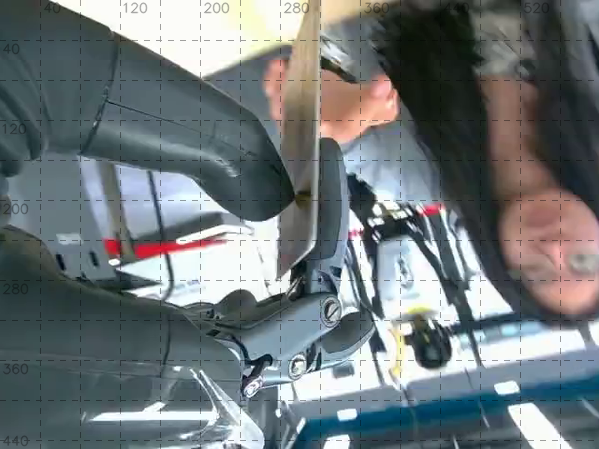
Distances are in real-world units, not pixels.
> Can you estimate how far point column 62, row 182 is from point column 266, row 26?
approx. 742 mm
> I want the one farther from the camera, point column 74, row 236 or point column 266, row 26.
point column 74, row 236
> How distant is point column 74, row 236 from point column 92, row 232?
approx. 47 mm
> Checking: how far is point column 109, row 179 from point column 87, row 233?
approx. 349 mm
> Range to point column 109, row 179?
approx. 1339 mm
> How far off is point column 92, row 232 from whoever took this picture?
approx. 1058 mm
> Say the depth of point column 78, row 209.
approx. 1042 mm
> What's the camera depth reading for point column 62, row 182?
approx. 1027 mm
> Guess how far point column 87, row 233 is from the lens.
approx. 1049 mm
